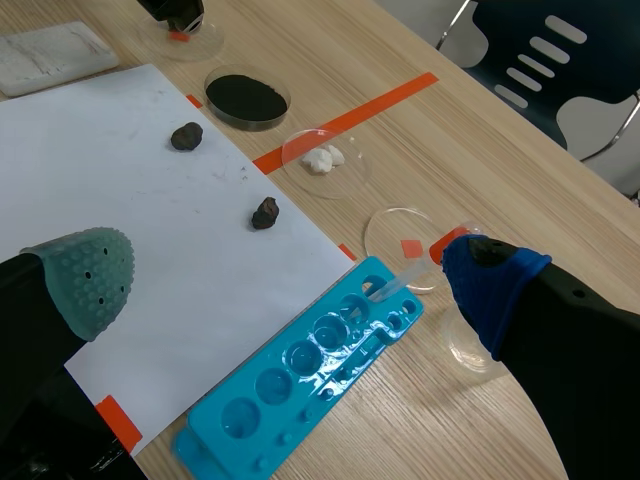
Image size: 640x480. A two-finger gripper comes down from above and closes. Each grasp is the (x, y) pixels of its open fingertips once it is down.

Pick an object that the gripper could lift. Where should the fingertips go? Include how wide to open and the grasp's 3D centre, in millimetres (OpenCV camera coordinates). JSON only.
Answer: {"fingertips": [[159, 138], [213, 141]], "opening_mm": 48, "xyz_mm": [-130, -92, 365]}

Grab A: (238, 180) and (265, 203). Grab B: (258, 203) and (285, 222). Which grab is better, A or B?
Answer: B

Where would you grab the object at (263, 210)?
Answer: [[248, 205], [283, 232]]

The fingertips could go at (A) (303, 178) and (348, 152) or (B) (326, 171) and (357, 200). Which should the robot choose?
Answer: A

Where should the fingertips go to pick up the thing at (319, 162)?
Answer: [[310, 181], [329, 141]]

